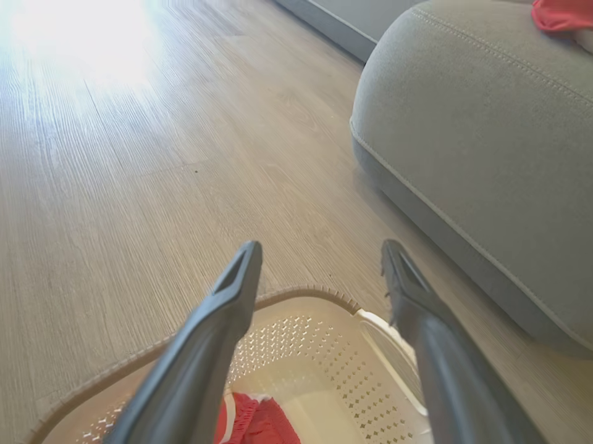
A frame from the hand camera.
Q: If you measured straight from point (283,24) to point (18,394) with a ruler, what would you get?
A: Close to 133.8 cm.
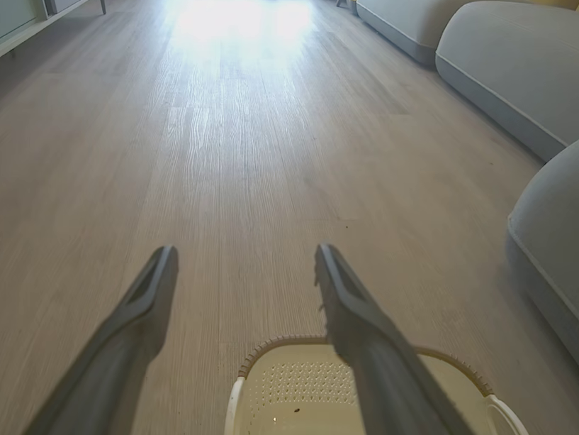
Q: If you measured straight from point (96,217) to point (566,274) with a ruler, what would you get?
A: Close to 91.3 cm.
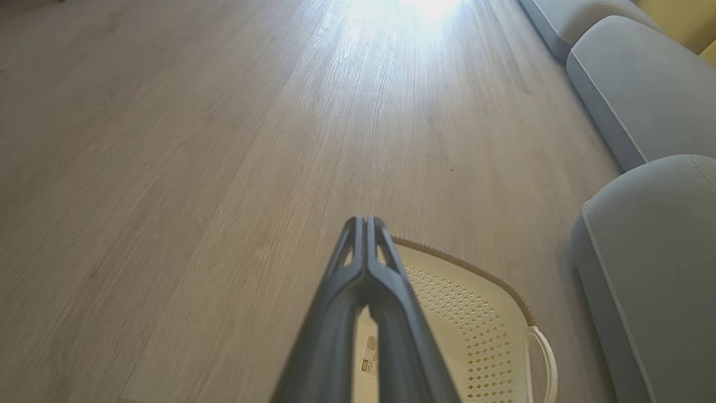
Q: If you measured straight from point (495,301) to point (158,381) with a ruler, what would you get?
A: Close to 47.2 cm.
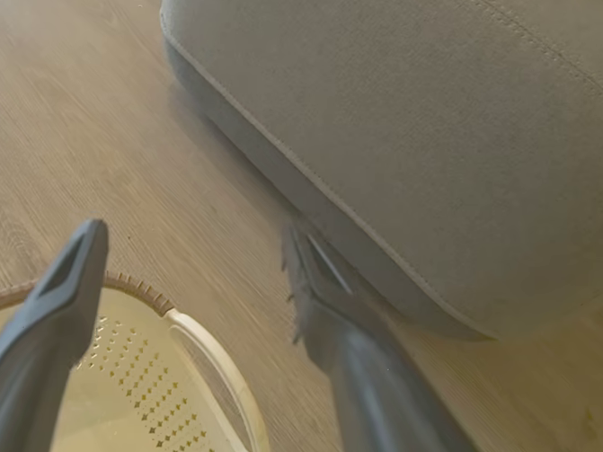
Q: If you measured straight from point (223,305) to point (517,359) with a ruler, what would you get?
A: Close to 40.3 cm.
